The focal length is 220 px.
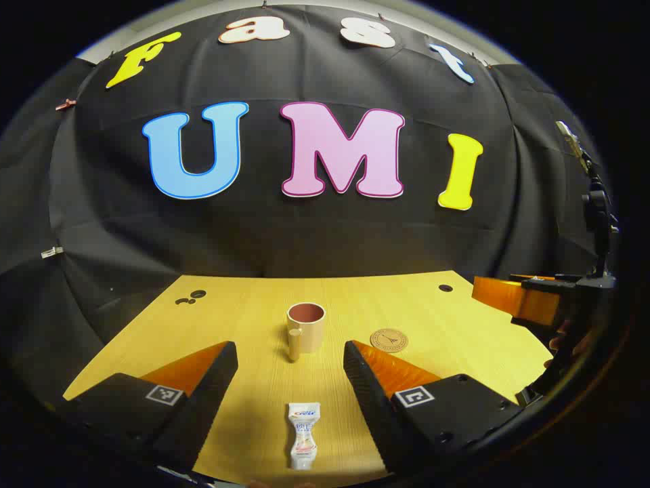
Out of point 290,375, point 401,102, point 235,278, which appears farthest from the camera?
point 235,278

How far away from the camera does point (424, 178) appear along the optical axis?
56.1 centimetres

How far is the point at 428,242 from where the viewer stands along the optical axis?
0.659m

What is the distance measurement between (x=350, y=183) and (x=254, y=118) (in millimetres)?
316

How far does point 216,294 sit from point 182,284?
6.37 inches

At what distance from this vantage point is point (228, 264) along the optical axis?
2.041ft

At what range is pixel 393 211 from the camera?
23.84 inches

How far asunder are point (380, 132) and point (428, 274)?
1.867ft

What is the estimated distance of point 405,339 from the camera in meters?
0.431

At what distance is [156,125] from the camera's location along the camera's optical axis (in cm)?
37.3

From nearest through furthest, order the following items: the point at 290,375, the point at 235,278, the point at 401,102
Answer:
the point at 290,375 → the point at 401,102 → the point at 235,278

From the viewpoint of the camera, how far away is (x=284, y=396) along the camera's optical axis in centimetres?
27.9

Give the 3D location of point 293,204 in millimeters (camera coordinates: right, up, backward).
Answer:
(-81, 120, -561)

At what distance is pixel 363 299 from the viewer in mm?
598

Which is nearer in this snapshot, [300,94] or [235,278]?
[300,94]

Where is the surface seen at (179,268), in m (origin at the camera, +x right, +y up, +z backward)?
(-0.475, -0.093, -0.590)

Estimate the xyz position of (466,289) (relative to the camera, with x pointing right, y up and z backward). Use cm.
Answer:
(50.7, -17.5, -63.4)

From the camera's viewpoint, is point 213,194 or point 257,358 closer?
point 257,358

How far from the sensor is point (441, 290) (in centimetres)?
63.6

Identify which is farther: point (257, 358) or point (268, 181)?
point (268, 181)

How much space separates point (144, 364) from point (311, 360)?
36.7 centimetres

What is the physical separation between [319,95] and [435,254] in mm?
656

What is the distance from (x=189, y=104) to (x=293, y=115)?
0.289 m
